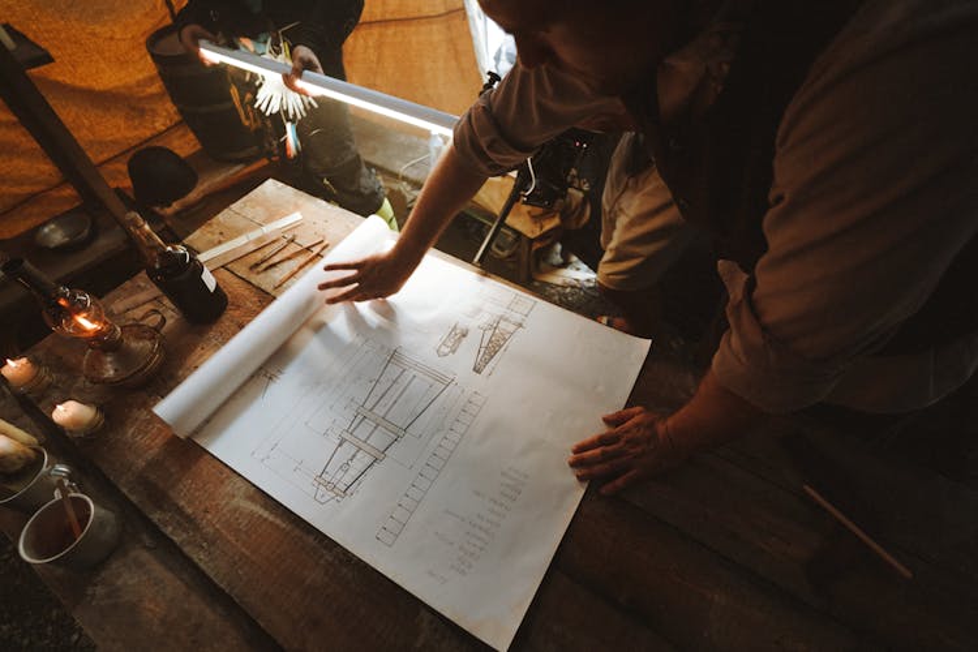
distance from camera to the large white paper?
The depth is 707mm.
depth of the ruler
Depth: 954mm.
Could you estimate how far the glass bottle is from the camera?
About 790mm from the camera.
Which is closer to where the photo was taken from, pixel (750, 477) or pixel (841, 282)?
Pixel (841, 282) is nearer.
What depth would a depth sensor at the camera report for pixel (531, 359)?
Depth: 771mm.
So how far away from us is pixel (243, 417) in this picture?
Around 735mm.
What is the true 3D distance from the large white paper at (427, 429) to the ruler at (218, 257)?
565mm
